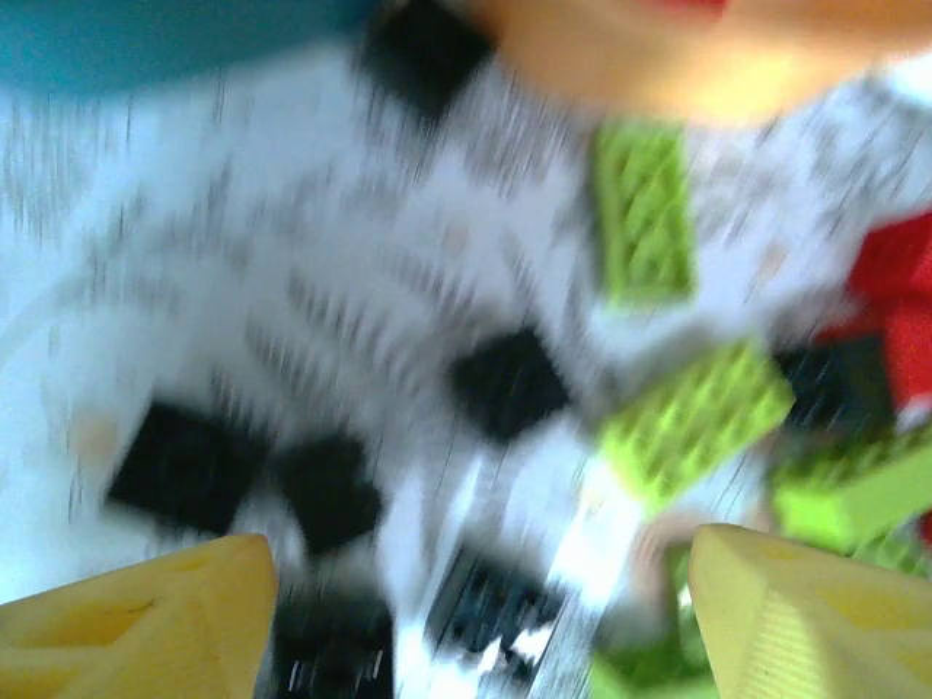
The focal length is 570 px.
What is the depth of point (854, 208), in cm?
23.7
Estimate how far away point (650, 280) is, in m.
0.196
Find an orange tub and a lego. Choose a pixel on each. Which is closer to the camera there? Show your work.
Orange tub: pixel (736, 64), depth ~ 16.2 cm
Lego: pixel (638, 181), depth ~ 20.3 cm
Depths: 16.2 < 20.3
Answer: orange tub
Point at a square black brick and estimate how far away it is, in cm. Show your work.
Position in the image: (190, 469)
Opposite edges: (132, 446), (243, 499)
Apparent span = sqrt((243 - 132)**2 + (499 - 446)**2) = 123 px
Real span ~ 3.1 cm
Depth = focal length * real span / apparent span = 570 * 3.1 / 123 = 14.4 cm
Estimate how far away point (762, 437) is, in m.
0.214
